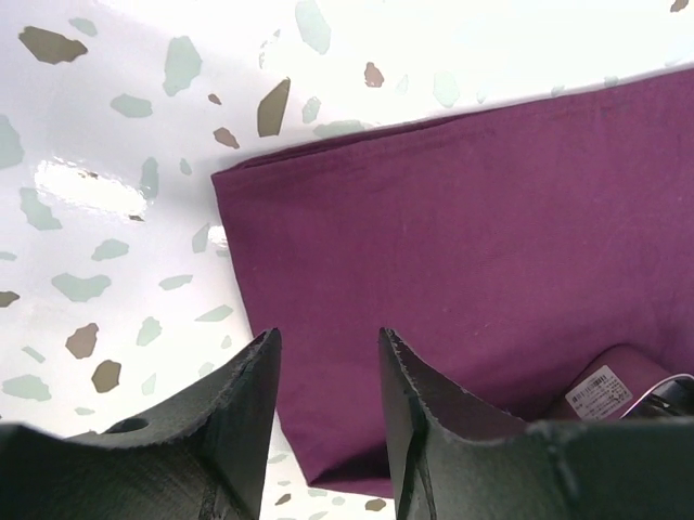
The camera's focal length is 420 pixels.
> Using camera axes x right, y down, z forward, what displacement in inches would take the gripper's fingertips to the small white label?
(7.3, 2.8, 6.0)
